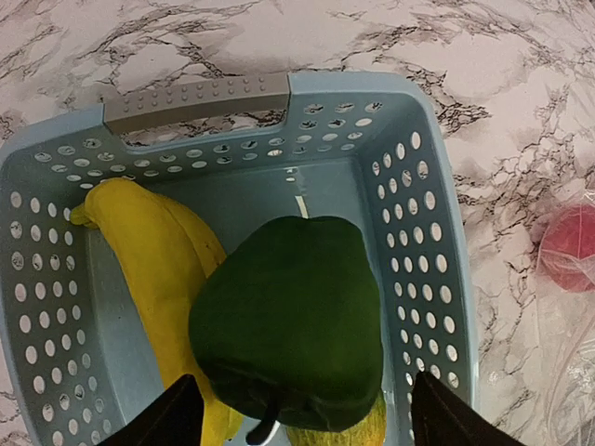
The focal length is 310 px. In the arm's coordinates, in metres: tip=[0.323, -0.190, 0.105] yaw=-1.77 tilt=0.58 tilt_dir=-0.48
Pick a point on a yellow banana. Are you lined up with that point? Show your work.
Yellow banana: at (153, 248)
Where the gripper would land: (306, 392)
Error right in the image ~ -0.058 m
Error up in the image ~ 0.050 m
Image right, in the arm's axes = (cos(yaw), sin(yaw)) = (cos(-1.77), sin(-1.77)) = (-0.198, -0.980)
Image up, in the arm's axes = (-sin(yaw), cos(yaw)) = (0.980, -0.198)
Move = error right * image right + error up * image up = -0.058 * (-0.198, -0.980) + 0.050 * (0.980, -0.198) = (0.060, 0.047) m
New position = tip + move = (0.323, -0.190) + (0.060, 0.047) = (0.383, -0.143) m
Length of the move = sqrt(0.060**2 + 0.047**2) = 0.076 m
Lined up (within 0.02 m)? 0.076 >= 0.02, so no
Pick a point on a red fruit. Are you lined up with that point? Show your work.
Red fruit: at (567, 250)
Where the gripper would land: (306, 392)
Error right in the image ~ 0.231 m
Error up in the image ~ 0.045 m
Image right, in the arm's axes = (cos(yaw), sin(yaw)) = (cos(-1.77), sin(-1.77)) = (-0.198, -0.980)
Image up, in the arm's axes = (-sin(yaw), cos(yaw)) = (0.980, -0.198)
Move = error right * image right + error up * image up = 0.231 * (-0.198, -0.980) + 0.045 * (0.980, -0.198) = (-0.002, -0.235) m
New position = tip + move = (0.323, -0.190) + (-0.002, -0.235) = (0.321, -0.425) m
Length of the move = sqrt((-0.002)**2 + (-0.235)**2) = 0.235 m
Lined up (within 0.02 m)? 0.235 >= 0.02, so no
